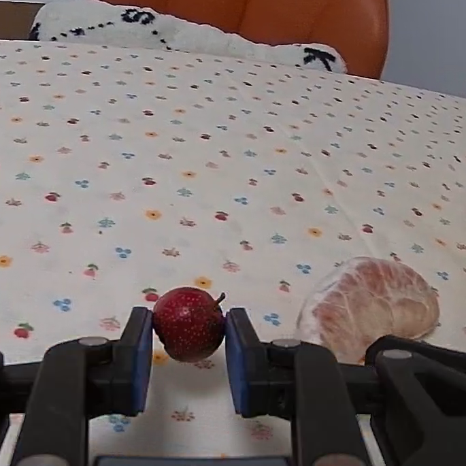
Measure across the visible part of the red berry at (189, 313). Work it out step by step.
True size ≈ 2.4 cm
Edge pixels: (189, 286), (189, 363)
Size in pixels = 363 - 286 = 77 px
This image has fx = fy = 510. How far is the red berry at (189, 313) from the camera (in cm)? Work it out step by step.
Depth = focal length · true size / size in pixels = 510 · 2.4 / 77 = 15.9 cm
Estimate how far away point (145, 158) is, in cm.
30.2
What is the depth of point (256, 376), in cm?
10.3
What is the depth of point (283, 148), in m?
0.35
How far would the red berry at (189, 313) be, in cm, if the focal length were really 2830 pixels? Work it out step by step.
Depth = focal length · true size / size in pixels = 2830 · 2.4 / 77 = 88.2 cm
